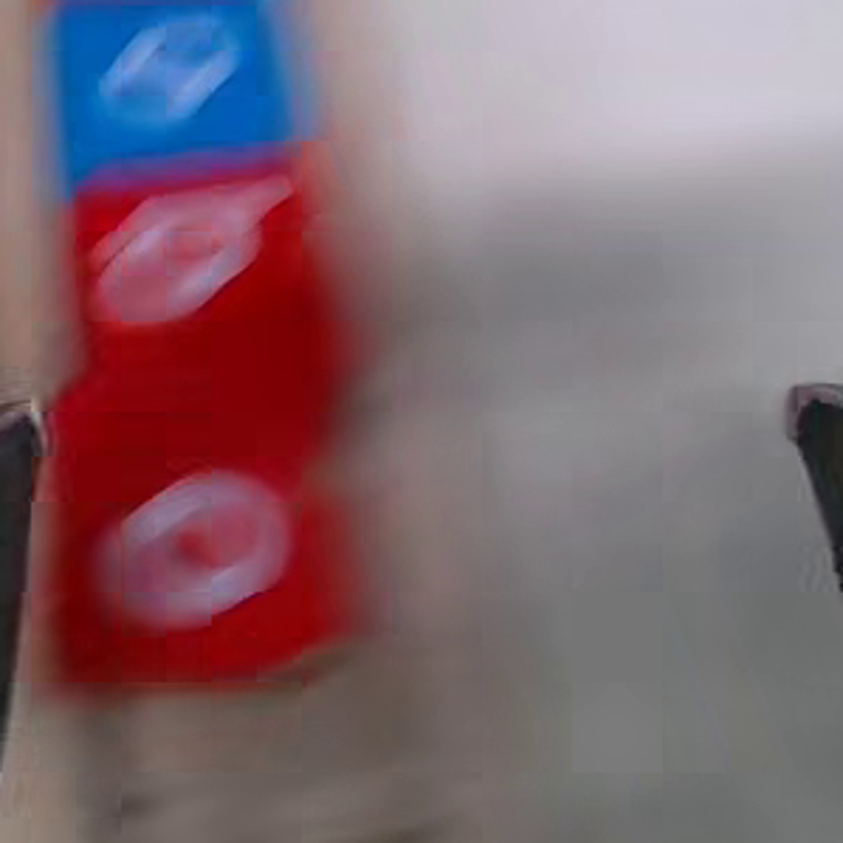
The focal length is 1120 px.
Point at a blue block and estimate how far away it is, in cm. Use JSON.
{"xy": [173, 77], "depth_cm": 14.8}
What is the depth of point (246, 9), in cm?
15.5
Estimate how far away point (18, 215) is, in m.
0.142
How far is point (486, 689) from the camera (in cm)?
11.9
